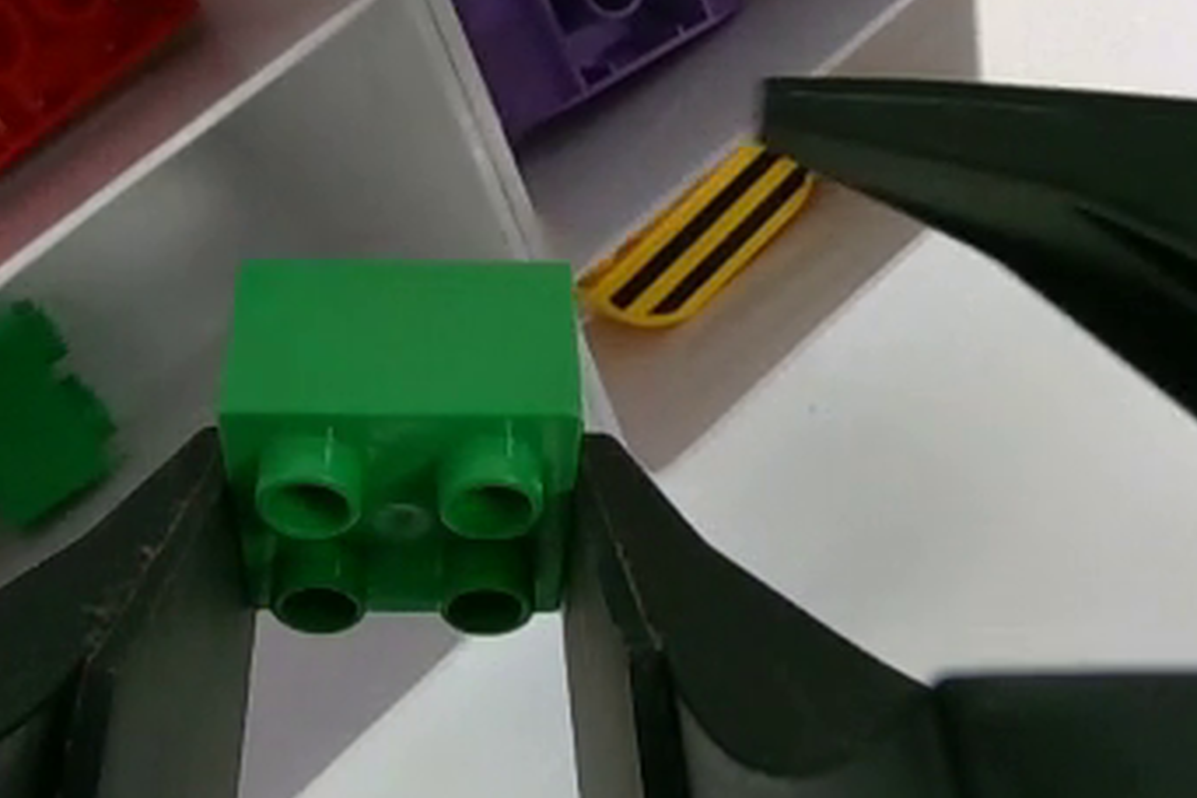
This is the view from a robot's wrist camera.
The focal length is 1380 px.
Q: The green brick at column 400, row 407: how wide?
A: roughly 30 millimeters
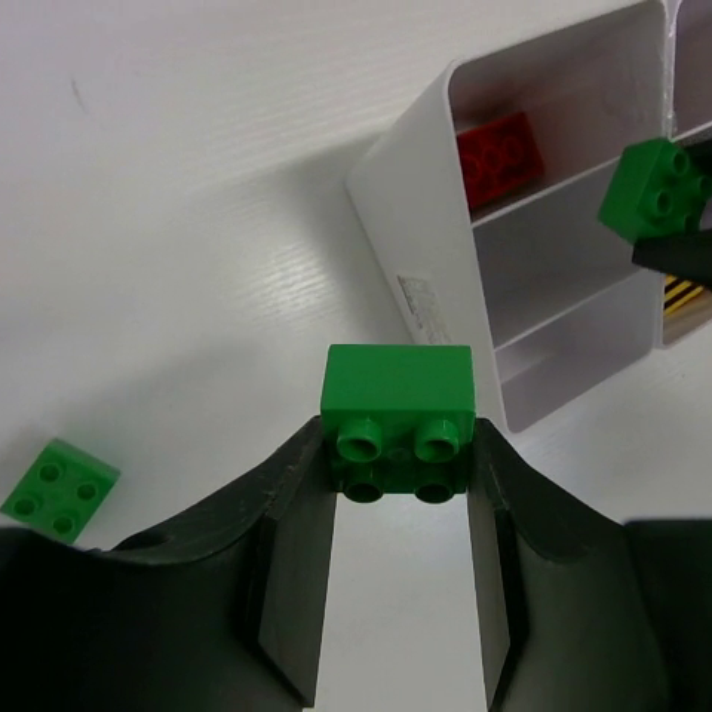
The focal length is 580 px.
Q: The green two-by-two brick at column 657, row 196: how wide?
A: roughly 35 millimeters
